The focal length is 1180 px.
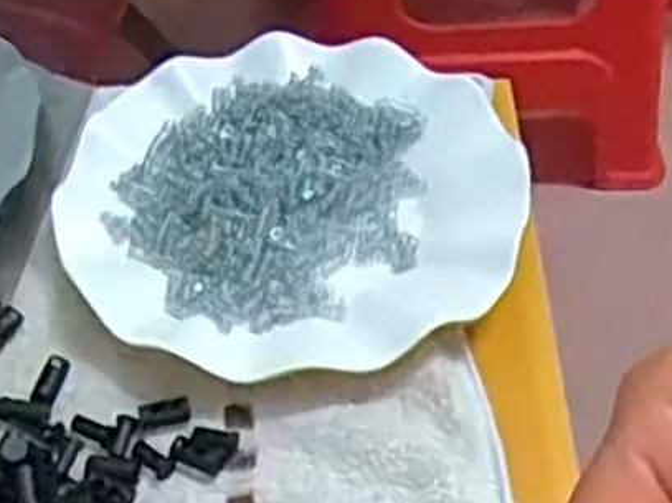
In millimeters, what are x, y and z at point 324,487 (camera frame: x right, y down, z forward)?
(-4, 80, 404)

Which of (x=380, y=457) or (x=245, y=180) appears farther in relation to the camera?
(x=245, y=180)

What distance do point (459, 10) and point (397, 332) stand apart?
1.13 metres

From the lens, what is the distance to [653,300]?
1220 mm

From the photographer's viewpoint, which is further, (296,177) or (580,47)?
(580,47)

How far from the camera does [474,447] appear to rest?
0.41m

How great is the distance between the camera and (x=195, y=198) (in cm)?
47.6

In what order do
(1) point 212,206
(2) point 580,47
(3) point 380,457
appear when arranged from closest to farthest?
1. (3) point 380,457
2. (1) point 212,206
3. (2) point 580,47

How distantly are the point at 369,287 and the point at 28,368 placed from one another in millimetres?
132

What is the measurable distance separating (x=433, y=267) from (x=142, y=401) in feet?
0.39

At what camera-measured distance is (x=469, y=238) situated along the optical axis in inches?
17.91

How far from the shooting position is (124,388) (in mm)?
435

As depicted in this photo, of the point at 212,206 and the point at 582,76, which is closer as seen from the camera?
the point at 212,206

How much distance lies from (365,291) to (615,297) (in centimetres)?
81.1

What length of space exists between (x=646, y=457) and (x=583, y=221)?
962 mm

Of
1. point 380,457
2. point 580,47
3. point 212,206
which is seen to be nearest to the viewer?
point 380,457

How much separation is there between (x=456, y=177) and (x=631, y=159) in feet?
2.44

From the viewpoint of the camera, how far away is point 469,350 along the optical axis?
0.43 m

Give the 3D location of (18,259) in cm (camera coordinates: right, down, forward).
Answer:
(-12.6, 0.3, 46.6)

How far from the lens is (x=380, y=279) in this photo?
45.8 cm

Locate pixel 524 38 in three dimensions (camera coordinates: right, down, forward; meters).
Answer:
(0.171, -0.193, 1.073)

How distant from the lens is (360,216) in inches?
18.84

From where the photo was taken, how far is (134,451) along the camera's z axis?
0.41m
